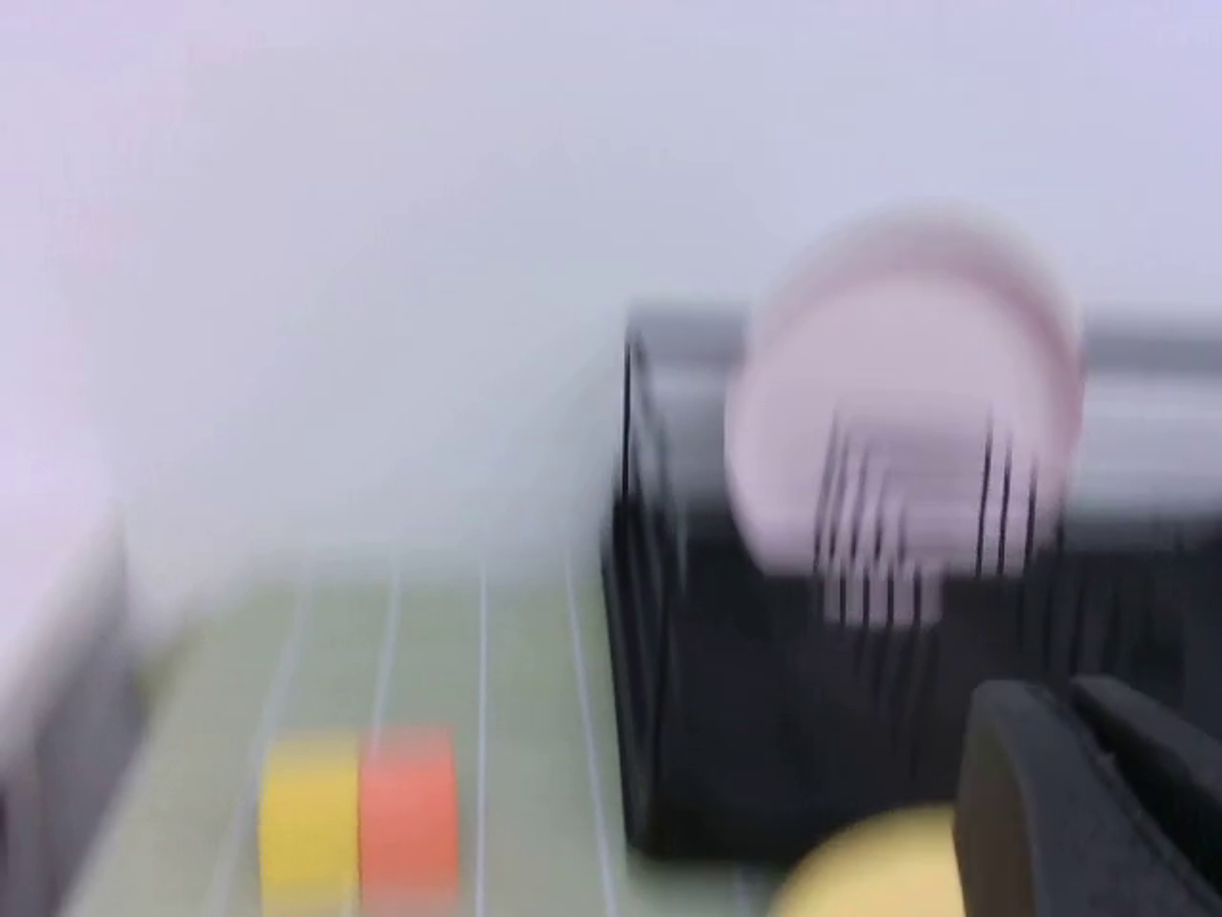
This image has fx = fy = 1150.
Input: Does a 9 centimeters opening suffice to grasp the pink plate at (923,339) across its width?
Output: Nope
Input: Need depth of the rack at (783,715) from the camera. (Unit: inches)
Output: About 20.4 inches
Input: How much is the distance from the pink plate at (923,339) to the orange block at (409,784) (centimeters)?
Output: About 34.0 centimeters
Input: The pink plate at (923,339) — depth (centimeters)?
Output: About 59.5 centimeters
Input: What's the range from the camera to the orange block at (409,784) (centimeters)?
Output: About 44.2 centimeters
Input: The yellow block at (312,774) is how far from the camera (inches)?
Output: About 17.5 inches
